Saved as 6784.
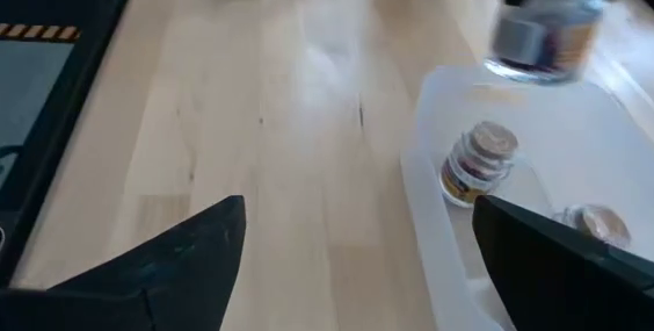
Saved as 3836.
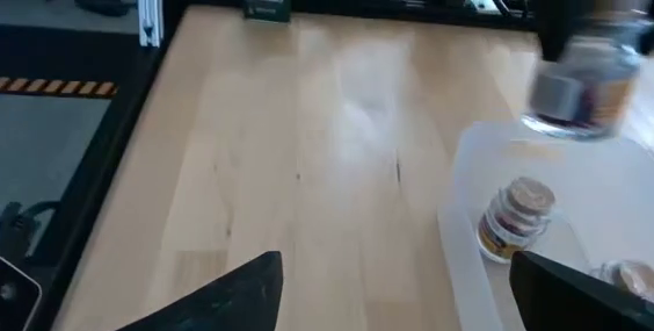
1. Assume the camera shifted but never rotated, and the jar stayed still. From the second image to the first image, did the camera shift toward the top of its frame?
No
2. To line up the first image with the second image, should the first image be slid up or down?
Down
